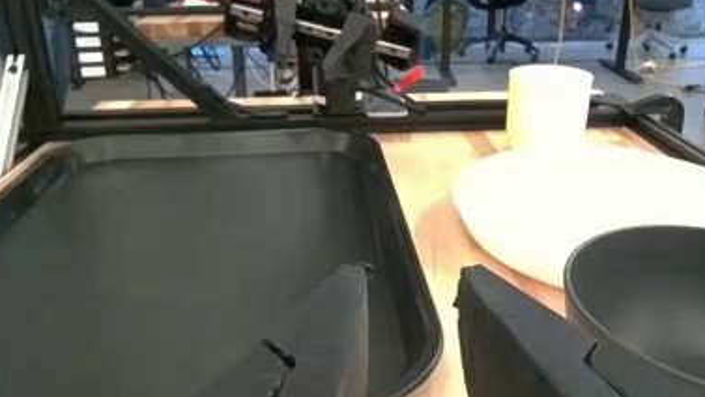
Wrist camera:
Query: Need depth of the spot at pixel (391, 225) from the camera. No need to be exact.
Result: 19 in.
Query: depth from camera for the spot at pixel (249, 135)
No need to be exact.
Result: 27 in.
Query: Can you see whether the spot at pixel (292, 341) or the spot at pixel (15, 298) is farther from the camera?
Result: The spot at pixel (15, 298).
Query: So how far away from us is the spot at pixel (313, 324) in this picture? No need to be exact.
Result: 3 in.
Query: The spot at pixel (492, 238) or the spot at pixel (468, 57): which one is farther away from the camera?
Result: The spot at pixel (468, 57).
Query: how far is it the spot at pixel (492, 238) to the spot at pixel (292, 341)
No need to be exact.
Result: 17 in.
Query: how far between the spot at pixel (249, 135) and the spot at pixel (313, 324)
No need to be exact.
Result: 25 in.
